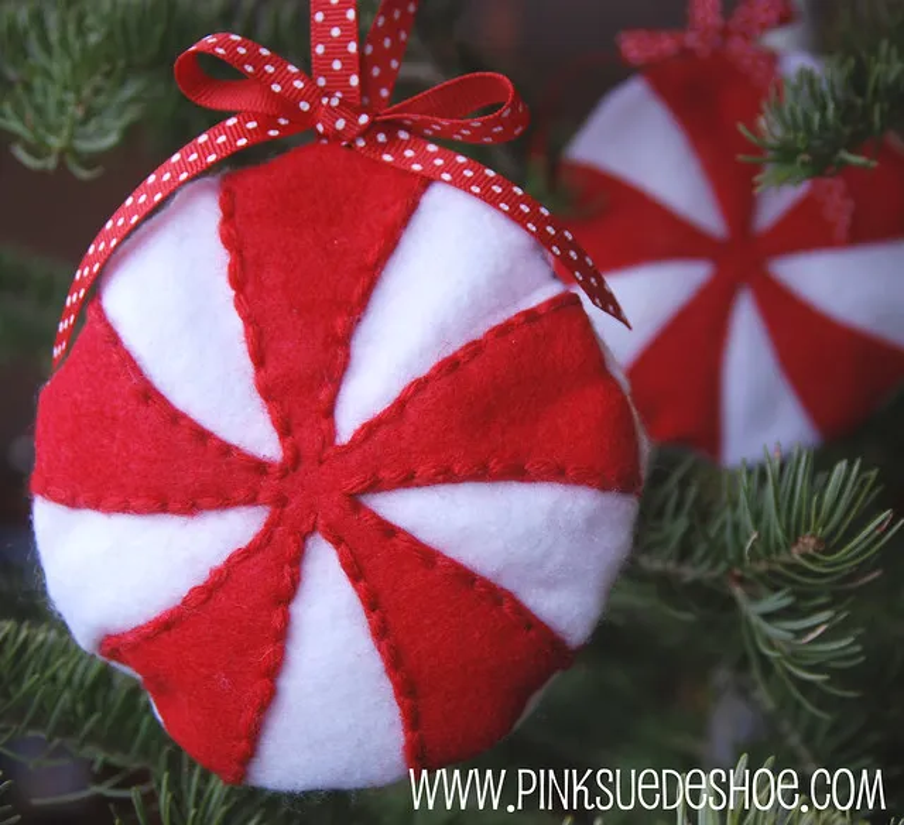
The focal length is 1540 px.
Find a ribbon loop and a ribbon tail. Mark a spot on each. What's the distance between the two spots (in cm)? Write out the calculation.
Ribbon loop: pixel (466, 110), depth ≈ 25.0 cm
Ribbon tail: pixel (497, 199), depth ≈ 23.7 cm
Offset across the image ≈ 1.7 cm
Depth offset = 25.0 - 23.7 = 1.3 cm
Distance = sqrt(offset across the image^2 + depth offset^2) = sqrt(1.7^2 + 1.3^2) = 2.1 cm
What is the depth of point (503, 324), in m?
0.234
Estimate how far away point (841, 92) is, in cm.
26.1
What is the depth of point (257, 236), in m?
0.233
